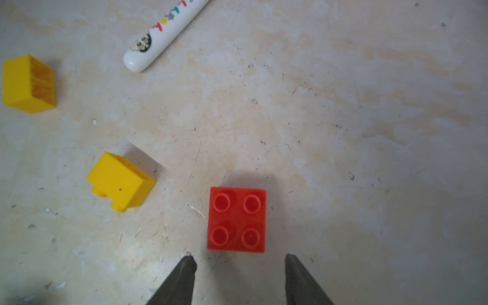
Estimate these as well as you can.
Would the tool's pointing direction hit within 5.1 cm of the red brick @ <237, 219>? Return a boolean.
true

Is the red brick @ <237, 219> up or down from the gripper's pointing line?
up

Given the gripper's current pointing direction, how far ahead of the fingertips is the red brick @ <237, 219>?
0.3 in

